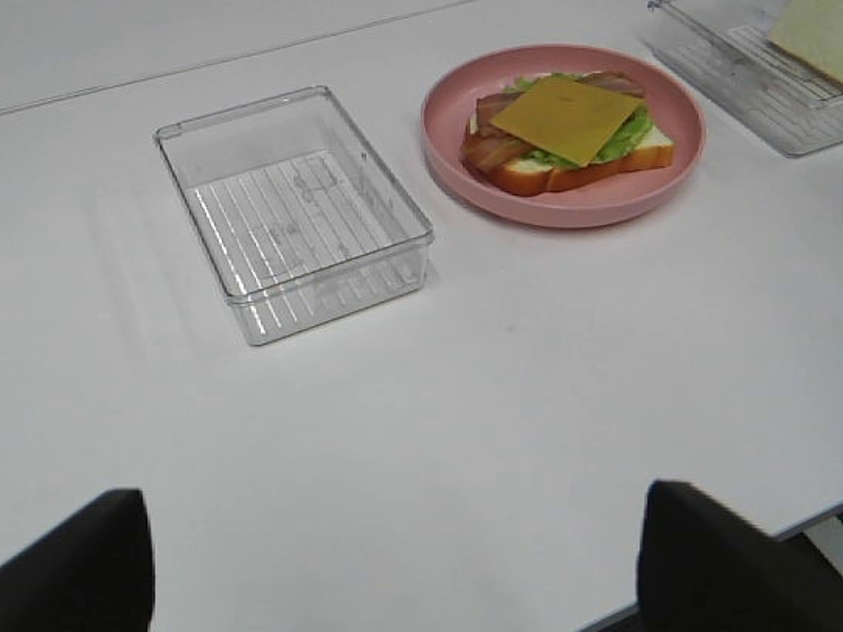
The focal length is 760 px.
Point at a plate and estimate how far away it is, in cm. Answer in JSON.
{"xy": [624, 196], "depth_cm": 54.9}
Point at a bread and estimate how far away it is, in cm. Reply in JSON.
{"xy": [839, 36], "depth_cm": 62.1}
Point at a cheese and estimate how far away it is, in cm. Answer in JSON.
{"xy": [567, 118], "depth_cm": 56.0}
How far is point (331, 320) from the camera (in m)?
0.488
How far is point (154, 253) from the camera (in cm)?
53.4
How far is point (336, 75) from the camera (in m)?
0.681
